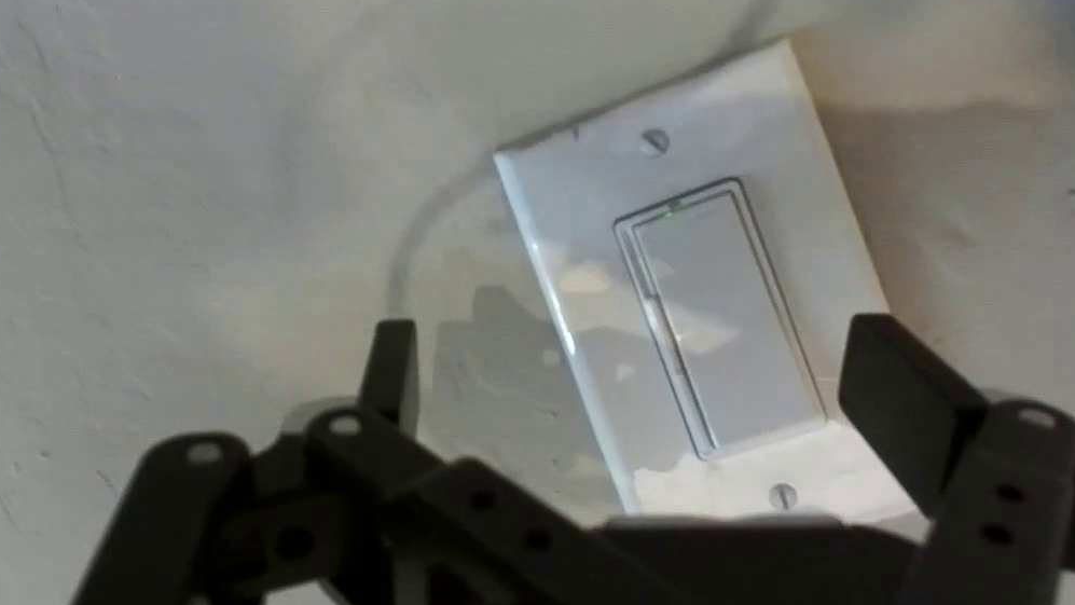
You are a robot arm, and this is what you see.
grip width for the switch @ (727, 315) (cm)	3.2
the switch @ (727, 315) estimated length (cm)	6.4
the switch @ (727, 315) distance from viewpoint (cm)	19.7
